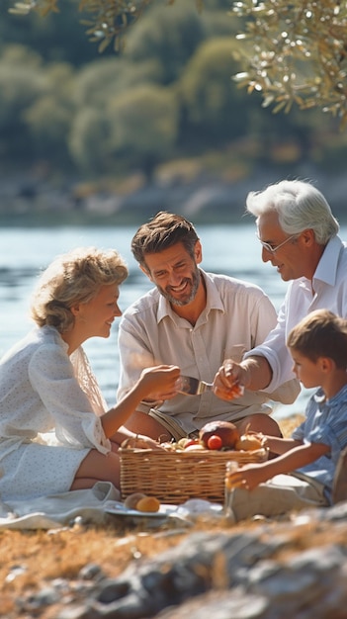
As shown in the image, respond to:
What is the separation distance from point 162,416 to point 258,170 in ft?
220

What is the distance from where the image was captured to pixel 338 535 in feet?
15.3

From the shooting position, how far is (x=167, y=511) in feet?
23.9

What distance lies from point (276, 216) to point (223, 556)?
11.7 ft

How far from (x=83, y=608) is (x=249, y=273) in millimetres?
31813

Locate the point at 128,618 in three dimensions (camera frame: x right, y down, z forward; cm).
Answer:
(-13, 87, 504)

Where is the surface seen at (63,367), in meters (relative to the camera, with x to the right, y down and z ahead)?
(-0.48, 0.25, 7.87)

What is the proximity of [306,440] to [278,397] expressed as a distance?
1.90 metres

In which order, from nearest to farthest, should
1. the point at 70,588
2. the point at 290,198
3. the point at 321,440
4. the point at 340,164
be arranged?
the point at 70,588, the point at 321,440, the point at 290,198, the point at 340,164

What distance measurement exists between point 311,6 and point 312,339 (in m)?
4.55

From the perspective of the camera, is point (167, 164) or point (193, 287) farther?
point (167, 164)

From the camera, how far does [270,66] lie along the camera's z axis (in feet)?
39.1

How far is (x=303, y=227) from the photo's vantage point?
814cm

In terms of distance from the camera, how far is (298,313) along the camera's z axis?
333 inches

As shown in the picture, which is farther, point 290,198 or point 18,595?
point 290,198

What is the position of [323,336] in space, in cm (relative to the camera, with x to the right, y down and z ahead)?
(57, 10, 675)

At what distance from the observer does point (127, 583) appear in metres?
5.25

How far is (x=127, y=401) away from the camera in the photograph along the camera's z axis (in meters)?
7.79

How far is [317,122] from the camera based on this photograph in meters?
78.0

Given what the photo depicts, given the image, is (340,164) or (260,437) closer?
(260,437)

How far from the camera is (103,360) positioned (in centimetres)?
1993

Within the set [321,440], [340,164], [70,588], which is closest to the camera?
[70,588]

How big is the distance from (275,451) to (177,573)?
2.55 m
